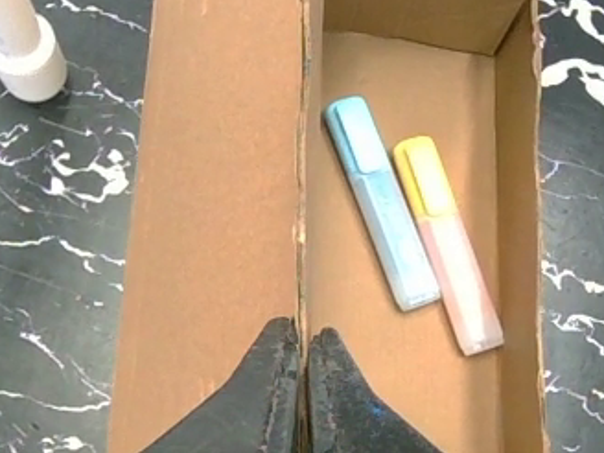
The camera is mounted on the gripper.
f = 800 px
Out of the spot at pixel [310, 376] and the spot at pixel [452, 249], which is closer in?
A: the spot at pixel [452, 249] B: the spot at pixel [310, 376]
B: the spot at pixel [310, 376]
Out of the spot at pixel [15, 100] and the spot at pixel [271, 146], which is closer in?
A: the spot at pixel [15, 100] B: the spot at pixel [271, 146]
B: the spot at pixel [271, 146]
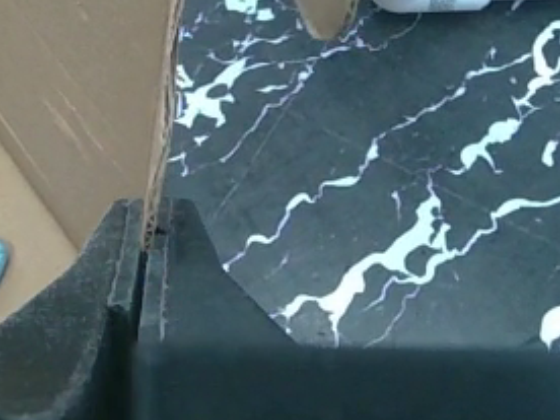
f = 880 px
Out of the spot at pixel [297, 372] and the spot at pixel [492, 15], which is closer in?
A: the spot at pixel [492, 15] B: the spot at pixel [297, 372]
B: the spot at pixel [297, 372]
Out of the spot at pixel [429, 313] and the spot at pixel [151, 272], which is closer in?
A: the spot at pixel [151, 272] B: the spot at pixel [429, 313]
A: the spot at pixel [151, 272]
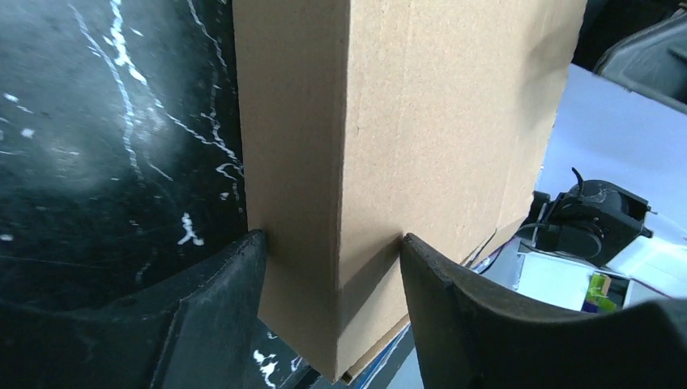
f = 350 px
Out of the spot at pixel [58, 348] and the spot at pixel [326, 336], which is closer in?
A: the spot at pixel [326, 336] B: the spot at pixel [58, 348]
B: the spot at pixel [58, 348]
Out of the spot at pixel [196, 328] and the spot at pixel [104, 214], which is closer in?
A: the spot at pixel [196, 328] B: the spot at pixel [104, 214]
A: the spot at pixel [196, 328]
